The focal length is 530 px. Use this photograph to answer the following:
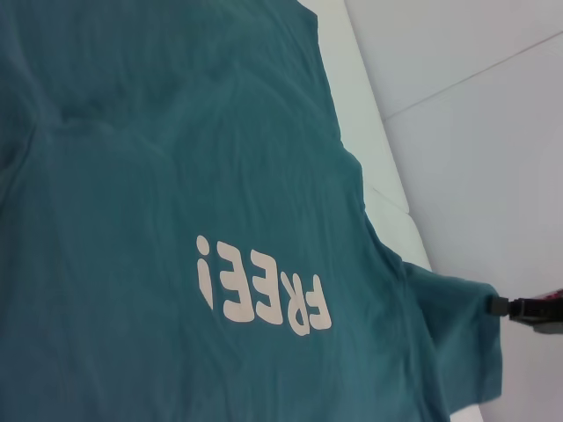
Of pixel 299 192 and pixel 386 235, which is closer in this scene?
pixel 299 192

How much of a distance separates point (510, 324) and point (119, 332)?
2.223 feet

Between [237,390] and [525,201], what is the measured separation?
2.077 ft

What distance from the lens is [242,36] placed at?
52.9 cm

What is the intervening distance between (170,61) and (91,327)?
0.745 ft

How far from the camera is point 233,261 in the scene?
0.36m

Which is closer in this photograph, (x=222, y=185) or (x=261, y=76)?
(x=222, y=185)

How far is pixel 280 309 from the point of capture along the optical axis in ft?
1.29

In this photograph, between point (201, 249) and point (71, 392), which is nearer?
point (71, 392)

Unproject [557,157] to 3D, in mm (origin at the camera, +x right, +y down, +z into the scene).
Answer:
(406, -82, 782)

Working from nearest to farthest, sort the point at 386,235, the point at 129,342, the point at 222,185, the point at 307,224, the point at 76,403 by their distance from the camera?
the point at 76,403 → the point at 129,342 → the point at 222,185 → the point at 307,224 → the point at 386,235

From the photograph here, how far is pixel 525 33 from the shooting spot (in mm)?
839

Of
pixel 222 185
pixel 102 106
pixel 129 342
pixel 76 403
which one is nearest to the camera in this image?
pixel 76 403

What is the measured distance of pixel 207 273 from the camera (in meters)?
0.33

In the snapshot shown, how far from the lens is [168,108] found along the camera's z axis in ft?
1.19

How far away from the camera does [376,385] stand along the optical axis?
0.48m

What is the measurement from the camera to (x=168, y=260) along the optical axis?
0.989 feet

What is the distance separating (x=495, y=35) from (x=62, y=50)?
0.77m

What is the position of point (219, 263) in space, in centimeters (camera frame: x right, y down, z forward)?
(-3.6, 3.2, 34.7)

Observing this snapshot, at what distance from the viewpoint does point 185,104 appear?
385 mm

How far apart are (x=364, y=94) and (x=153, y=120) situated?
2.088 ft

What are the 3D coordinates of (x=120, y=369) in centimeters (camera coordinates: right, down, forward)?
(-6.8, 6.9, 23.9)

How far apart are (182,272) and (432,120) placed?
69.9 cm
